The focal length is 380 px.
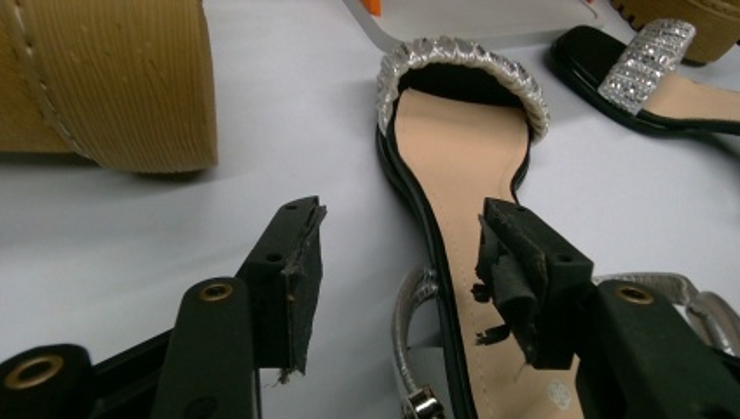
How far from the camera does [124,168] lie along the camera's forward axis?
0.430ft

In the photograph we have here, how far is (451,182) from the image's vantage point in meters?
0.17

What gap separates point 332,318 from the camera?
0.15 metres

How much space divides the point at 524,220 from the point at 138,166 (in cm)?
12.4

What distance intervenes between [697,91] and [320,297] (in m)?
0.34

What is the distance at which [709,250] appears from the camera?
225 mm

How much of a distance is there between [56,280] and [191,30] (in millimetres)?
97

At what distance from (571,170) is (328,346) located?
0.18 metres

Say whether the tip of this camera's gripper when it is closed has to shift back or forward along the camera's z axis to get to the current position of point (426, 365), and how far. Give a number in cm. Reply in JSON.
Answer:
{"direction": "forward", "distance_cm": 2.5}

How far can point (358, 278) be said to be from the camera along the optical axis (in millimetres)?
158

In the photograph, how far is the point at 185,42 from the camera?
0.338 feet

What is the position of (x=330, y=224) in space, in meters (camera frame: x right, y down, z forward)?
(-0.017, 0.006, 0.168)

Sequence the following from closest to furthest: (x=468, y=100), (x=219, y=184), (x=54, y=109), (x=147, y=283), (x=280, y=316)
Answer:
1. (x=280, y=316)
2. (x=54, y=109)
3. (x=147, y=283)
4. (x=219, y=184)
5. (x=468, y=100)

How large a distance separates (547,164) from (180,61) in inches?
7.93

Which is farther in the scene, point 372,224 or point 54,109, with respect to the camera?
point 372,224

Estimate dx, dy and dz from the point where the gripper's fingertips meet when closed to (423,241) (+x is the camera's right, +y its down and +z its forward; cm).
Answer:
(1.5, 0.7, 6.2)

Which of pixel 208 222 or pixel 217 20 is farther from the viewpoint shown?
pixel 217 20

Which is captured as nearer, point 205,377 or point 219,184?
point 205,377

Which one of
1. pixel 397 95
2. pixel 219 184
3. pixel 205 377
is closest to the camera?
pixel 205 377

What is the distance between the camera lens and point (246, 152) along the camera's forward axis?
0.18 metres

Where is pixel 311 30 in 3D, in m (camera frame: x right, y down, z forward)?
(-0.037, -0.113, 0.238)

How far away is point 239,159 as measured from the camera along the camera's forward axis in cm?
17.4

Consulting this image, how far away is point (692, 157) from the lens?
275 mm

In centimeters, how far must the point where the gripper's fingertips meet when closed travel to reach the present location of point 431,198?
3.8

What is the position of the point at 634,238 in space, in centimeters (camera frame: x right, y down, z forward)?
(15.0, 1.6, 21.3)

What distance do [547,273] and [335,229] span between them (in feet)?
0.35

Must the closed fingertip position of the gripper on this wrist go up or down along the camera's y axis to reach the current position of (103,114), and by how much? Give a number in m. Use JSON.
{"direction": "up", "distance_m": 0.035}
